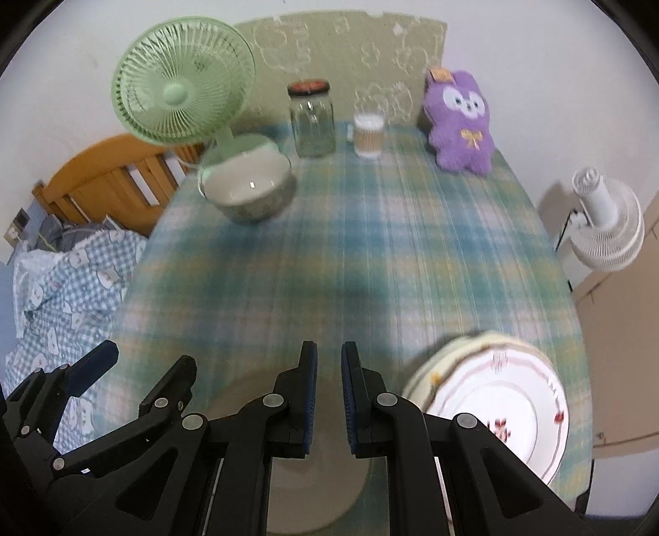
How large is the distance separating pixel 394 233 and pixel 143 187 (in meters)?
0.773

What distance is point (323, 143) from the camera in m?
0.430

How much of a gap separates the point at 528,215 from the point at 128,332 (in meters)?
0.679

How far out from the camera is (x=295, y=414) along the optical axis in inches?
2.74

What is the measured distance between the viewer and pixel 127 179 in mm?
597

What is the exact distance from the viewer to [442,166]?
421mm

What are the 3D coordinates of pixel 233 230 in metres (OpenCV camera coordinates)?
(-0.142, -0.057, 0.366)

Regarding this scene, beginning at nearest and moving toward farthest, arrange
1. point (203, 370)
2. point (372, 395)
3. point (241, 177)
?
point (372, 395)
point (203, 370)
point (241, 177)

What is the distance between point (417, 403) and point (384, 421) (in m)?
0.149

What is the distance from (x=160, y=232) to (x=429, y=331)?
0.442 metres

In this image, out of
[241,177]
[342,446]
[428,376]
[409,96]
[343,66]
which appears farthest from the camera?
[409,96]

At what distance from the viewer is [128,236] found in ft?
2.278

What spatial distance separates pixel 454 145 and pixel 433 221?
0.169m

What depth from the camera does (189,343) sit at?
272 millimetres

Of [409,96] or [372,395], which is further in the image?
[409,96]

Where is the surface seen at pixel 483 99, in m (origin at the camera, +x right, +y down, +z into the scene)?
(0.296, -0.331, 0.358)

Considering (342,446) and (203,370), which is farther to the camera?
(203,370)

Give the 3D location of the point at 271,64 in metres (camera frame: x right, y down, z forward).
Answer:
(-0.114, -0.416, 0.397)

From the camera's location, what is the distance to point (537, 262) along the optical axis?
308mm

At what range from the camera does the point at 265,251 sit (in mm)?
340

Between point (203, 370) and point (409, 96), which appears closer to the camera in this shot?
point (203, 370)

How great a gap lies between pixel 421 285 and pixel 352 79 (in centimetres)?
42.9

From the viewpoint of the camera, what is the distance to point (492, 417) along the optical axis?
18.3 cm
